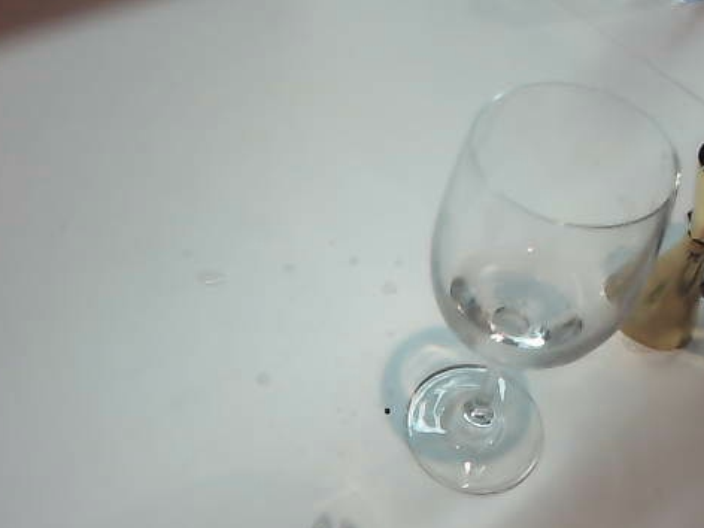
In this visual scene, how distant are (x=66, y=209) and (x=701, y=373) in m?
0.406

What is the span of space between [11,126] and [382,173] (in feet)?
0.866

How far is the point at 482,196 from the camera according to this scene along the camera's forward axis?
0.219 m

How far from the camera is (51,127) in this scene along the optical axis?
0.501 m

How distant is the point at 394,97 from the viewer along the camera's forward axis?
1.742ft

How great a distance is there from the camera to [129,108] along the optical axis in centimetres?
51.6

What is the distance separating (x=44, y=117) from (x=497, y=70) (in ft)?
1.136

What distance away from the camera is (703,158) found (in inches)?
12.77

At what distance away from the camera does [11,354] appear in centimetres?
38.7

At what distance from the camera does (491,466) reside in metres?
0.345

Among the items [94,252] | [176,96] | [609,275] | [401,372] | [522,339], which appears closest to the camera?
[609,275]

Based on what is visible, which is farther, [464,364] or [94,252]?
[94,252]

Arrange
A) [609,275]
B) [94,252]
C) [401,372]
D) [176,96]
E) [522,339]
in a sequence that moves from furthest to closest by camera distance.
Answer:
1. [176,96]
2. [94,252]
3. [401,372]
4. [522,339]
5. [609,275]

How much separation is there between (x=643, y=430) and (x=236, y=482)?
21.9 cm

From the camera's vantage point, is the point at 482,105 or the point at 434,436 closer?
the point at 434,436

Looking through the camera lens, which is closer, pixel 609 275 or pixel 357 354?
pixel 609 275

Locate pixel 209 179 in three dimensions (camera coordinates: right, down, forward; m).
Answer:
(-0.097, -0.057, 0.473)

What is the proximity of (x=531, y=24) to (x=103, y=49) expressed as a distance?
358 mm

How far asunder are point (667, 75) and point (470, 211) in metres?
0.420

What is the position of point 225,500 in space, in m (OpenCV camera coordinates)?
(-0.062, 0.117, 0.337)

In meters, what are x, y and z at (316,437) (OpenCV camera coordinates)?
(-0.018, 0.092, 0.357)

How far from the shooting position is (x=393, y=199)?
0.465 m

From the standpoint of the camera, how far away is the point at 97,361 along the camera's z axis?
38.5 cm
